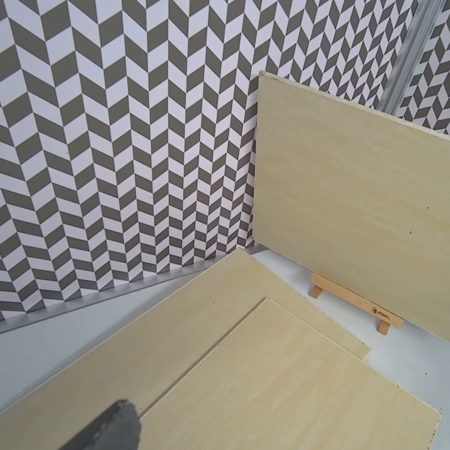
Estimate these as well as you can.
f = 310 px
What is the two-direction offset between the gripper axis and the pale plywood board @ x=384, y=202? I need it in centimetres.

Right 17.3 cm, then down 5.4 cm.

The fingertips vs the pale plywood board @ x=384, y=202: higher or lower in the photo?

Lower.

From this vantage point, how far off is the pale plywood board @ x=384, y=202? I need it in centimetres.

46.2 cm.

